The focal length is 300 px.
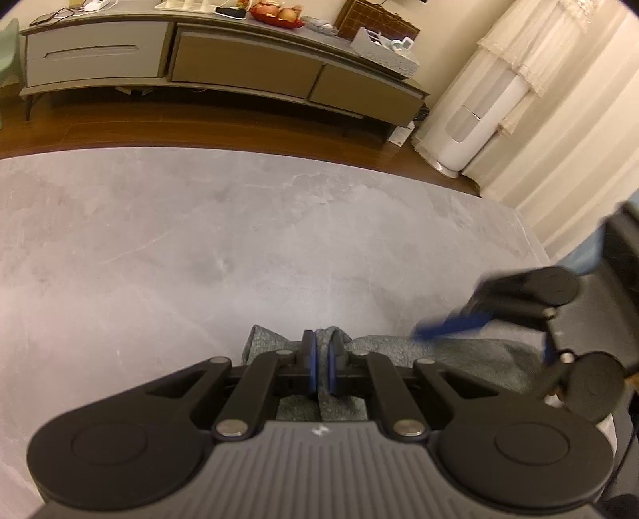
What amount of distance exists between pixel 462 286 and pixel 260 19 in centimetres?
117.3

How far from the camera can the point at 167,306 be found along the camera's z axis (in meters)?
0.17

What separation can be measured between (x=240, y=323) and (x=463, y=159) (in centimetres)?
179.9

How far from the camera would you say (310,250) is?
0.820ft

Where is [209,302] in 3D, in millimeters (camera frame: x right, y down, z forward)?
(-74, 21, 186)

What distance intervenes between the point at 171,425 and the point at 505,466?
0.07m

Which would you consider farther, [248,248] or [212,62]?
[212,62]

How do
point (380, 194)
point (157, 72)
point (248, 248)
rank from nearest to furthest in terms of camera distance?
point (248, 248), point (380, 194), point (157, 72)

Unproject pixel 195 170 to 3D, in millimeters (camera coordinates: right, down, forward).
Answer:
(-115, -92, 246)

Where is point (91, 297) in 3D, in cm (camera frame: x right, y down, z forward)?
(-14.7, 1.7, 14.9)

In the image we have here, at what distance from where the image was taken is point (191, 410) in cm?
6.3

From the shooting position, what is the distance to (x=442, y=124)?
4.849ft

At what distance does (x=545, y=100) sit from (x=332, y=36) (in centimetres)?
123.9

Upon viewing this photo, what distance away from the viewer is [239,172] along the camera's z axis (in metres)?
0.27

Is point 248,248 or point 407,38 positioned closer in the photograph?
point 248,248

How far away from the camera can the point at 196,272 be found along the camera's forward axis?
194mm

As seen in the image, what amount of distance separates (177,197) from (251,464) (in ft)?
0.73

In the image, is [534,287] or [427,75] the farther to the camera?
[427,75]

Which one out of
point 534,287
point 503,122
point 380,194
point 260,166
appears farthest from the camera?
point 503,122

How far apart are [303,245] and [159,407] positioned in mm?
197

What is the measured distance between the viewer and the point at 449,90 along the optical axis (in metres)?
1.38

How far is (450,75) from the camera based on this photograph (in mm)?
1476

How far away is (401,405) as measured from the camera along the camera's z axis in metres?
0.07
